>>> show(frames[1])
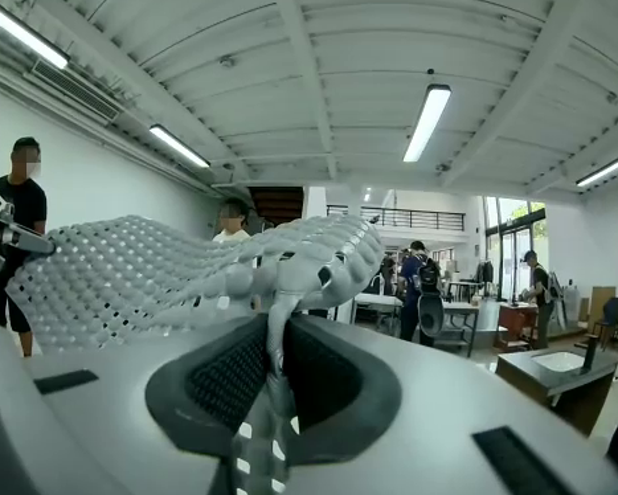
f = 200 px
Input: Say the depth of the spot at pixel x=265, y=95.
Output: 1.71 m
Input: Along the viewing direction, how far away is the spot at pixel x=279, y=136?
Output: 2.51 m
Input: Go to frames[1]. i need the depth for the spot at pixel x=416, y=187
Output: 3.20 m
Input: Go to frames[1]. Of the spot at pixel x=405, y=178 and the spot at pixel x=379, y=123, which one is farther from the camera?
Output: The spot at pixel x=405, y=178
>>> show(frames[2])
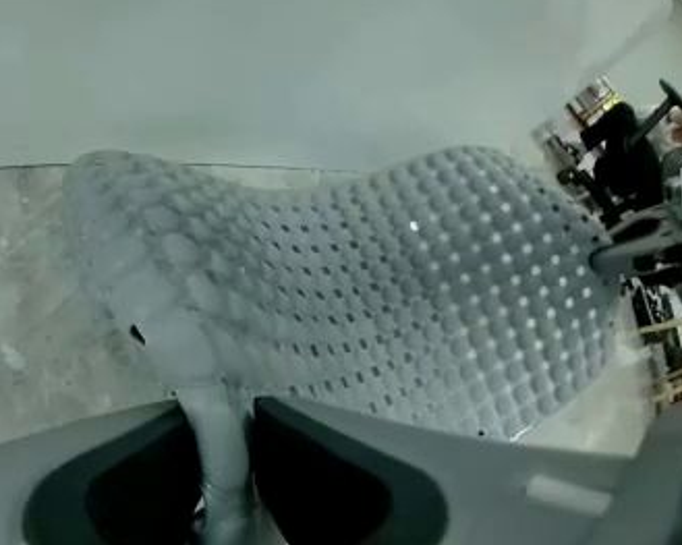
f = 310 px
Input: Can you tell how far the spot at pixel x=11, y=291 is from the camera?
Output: 0.19 m
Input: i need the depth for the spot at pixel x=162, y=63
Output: 0.22 m
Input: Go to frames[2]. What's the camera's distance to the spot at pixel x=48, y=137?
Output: 0.21 m
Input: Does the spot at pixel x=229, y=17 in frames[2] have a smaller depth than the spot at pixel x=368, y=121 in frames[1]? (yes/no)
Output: Yes
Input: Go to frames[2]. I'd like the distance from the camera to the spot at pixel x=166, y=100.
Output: 0.26 m
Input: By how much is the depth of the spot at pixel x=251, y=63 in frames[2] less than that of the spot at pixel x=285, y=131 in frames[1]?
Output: 2.11 m
